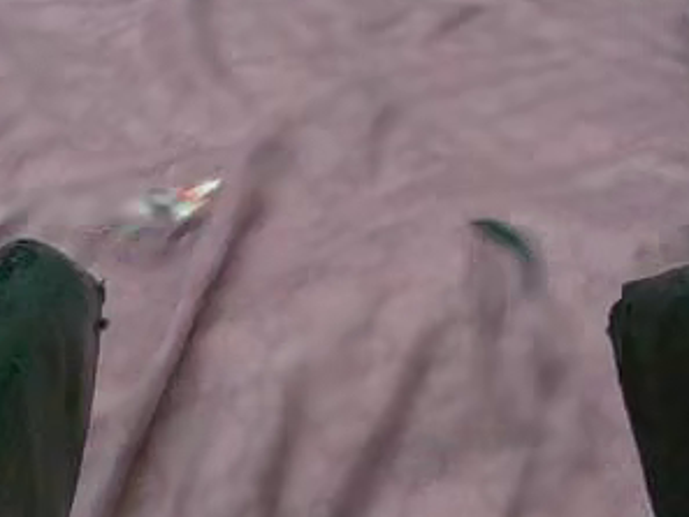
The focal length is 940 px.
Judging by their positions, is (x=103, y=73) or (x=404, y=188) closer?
(x=404, y=188)

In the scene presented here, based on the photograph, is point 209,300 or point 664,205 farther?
point 664,205

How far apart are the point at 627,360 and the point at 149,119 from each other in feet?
1.044

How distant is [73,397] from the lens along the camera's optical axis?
0.293 ft

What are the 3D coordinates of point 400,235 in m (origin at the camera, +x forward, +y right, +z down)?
(0.293, 0.017, -0.007)

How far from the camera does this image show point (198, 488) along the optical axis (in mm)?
218

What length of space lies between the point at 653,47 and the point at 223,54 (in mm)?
248

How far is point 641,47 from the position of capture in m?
0.535

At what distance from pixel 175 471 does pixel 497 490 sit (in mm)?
91

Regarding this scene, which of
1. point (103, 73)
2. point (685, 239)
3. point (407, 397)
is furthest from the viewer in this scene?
point (103, 73)

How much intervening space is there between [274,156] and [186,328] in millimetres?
90

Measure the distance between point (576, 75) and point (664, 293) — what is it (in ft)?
1.367

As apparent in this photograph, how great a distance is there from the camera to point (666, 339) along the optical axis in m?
0.092

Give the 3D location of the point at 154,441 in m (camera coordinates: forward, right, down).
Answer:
(0.219, -0.045, 0.043)

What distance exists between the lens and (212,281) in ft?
0.856

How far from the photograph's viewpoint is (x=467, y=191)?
1.275 ft

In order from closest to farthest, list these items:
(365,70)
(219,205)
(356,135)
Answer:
1. (219,205)
2. (356,135)
3. (365,70)

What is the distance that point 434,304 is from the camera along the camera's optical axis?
0.273 metres

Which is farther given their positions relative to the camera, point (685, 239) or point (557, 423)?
point (685, 239)

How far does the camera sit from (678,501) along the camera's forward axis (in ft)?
0.295

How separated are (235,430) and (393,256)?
8.1 cm

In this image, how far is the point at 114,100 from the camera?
1.308 feet

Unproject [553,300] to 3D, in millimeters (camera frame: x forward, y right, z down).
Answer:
(343, 74, 15)
